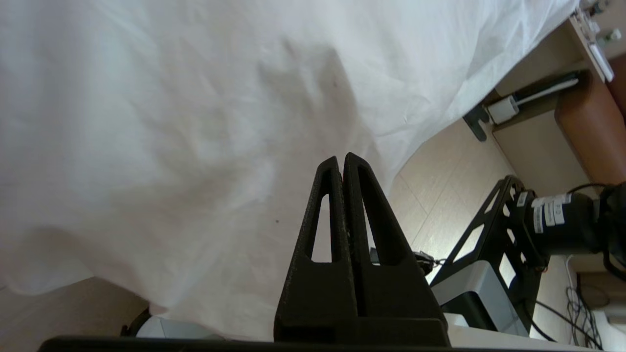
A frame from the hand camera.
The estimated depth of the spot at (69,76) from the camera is 4.2in.
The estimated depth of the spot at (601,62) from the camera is 56.5in.
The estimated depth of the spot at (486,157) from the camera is 65.7in.
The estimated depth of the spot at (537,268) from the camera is 18.9in.
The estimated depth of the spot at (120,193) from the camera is 4.9in.
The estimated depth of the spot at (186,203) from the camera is 5.5in.
